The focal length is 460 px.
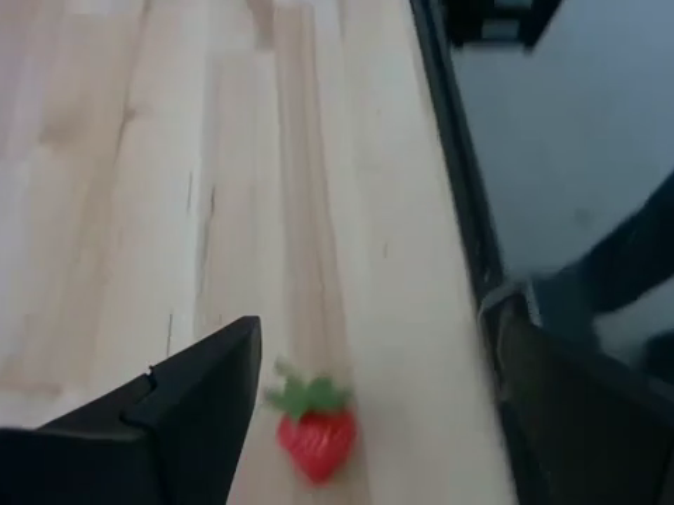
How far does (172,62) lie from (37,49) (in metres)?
0.08

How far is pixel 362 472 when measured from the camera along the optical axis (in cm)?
19.6

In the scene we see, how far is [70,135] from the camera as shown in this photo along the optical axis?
0.850 ft

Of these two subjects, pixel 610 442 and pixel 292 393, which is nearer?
pixel 610 442

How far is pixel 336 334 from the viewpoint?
22.0cm

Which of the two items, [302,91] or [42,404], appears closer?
[42,404]

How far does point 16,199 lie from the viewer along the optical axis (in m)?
0.24

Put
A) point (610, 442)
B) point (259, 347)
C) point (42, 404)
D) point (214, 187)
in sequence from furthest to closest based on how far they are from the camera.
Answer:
point (214, 187) → point (42, 404) → point (259, 347) → point (610, 442)

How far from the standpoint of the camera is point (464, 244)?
9.67 inches

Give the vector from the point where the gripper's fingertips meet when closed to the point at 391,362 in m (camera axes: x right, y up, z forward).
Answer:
(0.015, -0.032, 0.107)

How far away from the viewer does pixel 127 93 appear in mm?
276

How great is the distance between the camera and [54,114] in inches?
10.39

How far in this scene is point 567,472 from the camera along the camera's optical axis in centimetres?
7.9

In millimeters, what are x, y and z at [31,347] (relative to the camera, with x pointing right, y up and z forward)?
(-140, -43, 207)

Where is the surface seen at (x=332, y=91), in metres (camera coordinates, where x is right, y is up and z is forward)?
(-0.003, 0.099, 0.282)

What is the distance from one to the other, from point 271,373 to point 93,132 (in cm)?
17.4

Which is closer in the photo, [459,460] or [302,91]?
[459,460]

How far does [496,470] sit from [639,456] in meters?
0.16

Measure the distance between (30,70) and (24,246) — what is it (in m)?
0.12

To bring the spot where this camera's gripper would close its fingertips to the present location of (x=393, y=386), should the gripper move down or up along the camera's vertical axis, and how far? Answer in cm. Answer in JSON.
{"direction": "down", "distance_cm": 4.2}

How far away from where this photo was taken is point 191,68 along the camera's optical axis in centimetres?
28.8

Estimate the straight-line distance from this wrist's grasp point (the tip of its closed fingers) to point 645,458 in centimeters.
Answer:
5.8

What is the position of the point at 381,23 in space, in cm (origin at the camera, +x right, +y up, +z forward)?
(3.0, 15.6, 30.8)

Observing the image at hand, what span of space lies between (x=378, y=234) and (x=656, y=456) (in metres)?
0.19

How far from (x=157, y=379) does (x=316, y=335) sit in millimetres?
150

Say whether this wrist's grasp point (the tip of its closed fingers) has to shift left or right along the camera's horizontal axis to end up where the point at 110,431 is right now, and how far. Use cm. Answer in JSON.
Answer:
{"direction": "left", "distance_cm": 3.9}

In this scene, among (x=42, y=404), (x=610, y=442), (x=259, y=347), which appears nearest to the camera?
(x=610, y=442)
